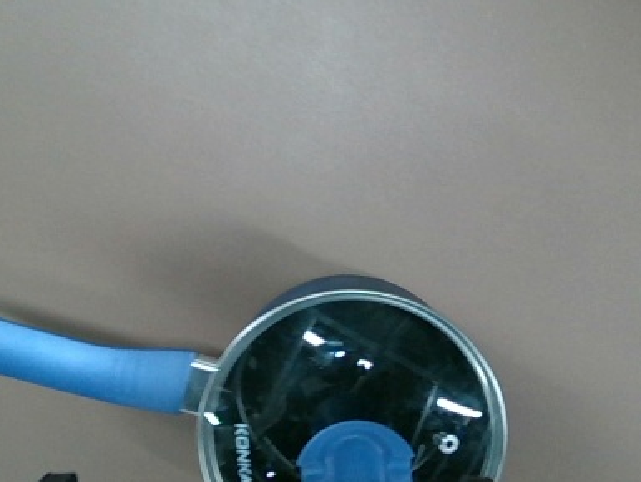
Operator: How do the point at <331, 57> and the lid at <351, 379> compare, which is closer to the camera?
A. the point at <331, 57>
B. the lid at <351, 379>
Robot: B. the lid at <351, 379>
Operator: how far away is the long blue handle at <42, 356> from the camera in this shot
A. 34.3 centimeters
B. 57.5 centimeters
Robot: A. 34.3 centimeters
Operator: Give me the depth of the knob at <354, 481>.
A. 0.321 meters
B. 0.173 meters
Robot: A. 0.321 meters
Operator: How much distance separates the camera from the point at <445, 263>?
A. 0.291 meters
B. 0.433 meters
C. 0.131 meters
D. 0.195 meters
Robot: B. 0.433 meters
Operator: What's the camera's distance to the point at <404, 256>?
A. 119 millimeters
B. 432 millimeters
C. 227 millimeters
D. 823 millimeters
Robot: B. 432 millimeters
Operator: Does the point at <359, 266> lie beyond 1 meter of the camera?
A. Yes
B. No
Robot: B. No
